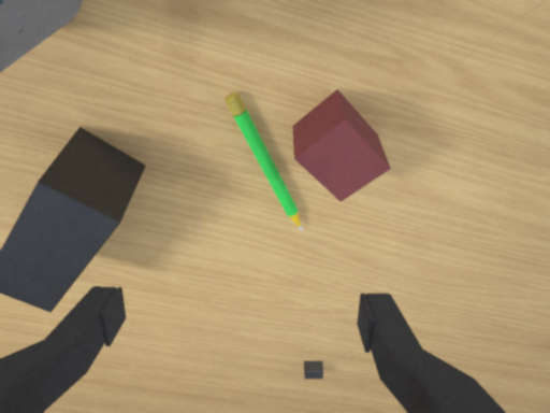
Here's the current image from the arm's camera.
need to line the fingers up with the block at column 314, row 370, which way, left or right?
Right.
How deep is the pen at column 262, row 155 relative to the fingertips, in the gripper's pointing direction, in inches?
About 5.2 inches.
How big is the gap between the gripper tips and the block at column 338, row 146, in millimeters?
About 112 millimeters.
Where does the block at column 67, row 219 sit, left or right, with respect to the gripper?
Left.
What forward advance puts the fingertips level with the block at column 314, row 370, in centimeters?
About 21.5 centimeters.
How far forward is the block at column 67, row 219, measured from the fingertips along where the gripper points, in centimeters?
About 9.0 centimeters.
